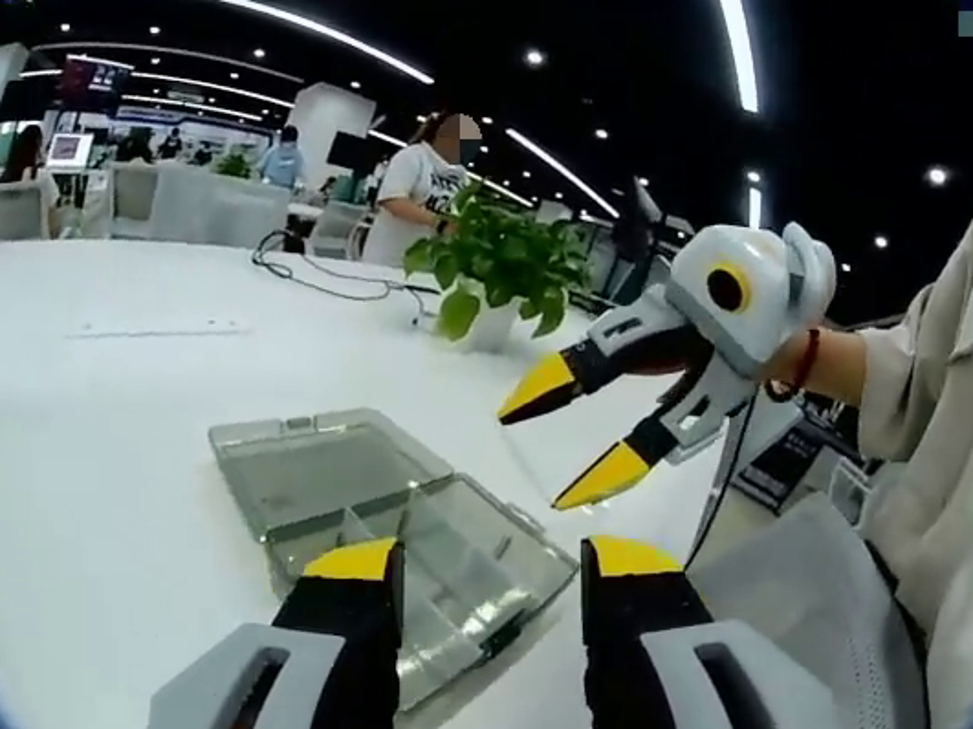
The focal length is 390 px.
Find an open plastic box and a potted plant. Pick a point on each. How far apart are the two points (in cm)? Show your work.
Open plastic box: at (380, 521), depth ≈ 23.7 cm
Potted plant: at (499, 264), depth ≈ 67.8 cm
Difference across the image ≈ 30.6 cm
Depth difference = 67.8 - 23.7 = 44.1 cm
Distance = sqrt(difference across the image^2 + depth difference^2) = sqrt(30.6^2 + 44.1^2) = 53.7 cm
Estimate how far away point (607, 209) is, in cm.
525.3
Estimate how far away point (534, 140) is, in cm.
474.0
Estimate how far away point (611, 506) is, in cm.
39.7
